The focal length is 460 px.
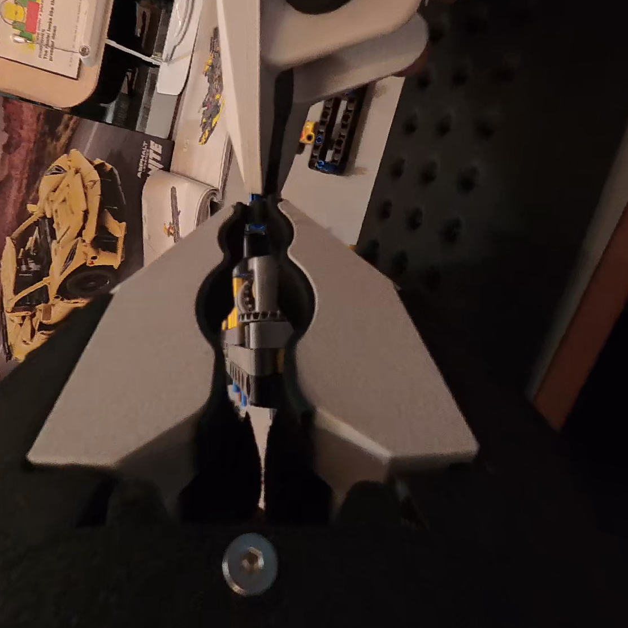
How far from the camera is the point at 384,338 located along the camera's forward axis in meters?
0.088

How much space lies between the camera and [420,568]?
0.056 metres

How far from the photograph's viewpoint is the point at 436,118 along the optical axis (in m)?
0.200

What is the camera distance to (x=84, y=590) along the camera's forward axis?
5.0 centimetres

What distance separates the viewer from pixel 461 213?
18.6cm

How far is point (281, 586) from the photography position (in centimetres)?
5.4

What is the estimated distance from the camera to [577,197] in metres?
0.168

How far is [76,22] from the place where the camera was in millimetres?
473

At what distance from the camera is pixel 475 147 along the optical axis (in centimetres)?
18.1

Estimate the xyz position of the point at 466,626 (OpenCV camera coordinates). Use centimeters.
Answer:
(1.4, 3.0, 5.3)
